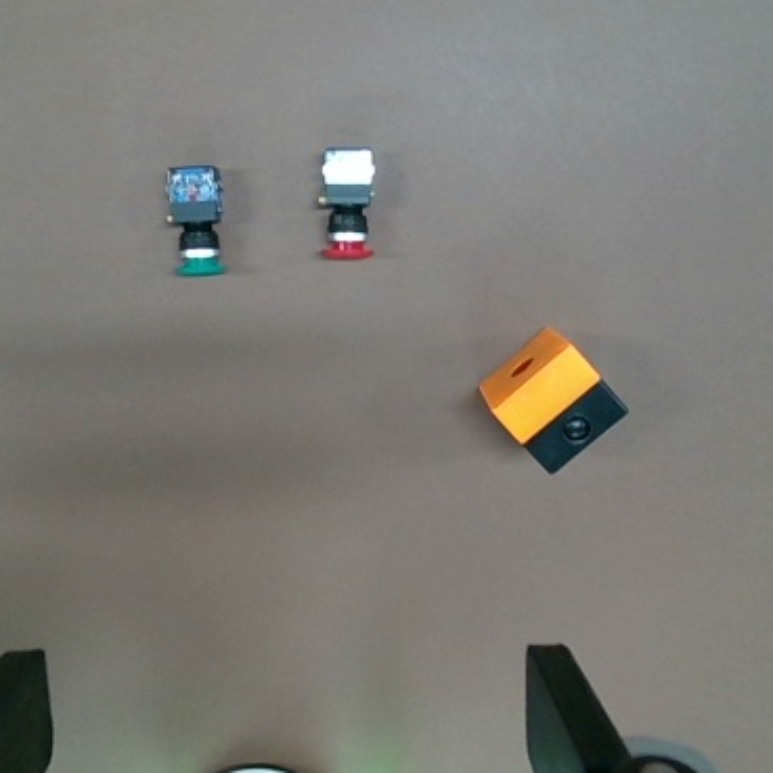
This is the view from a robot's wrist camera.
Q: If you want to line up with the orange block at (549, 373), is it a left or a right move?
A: right
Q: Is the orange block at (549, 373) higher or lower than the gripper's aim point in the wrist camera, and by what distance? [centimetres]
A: up: 0.8 centimeters
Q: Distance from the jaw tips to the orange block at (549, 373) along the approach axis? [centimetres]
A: 39.5 centimeters
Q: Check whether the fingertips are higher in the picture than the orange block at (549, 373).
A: no
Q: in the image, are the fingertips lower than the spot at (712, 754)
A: no
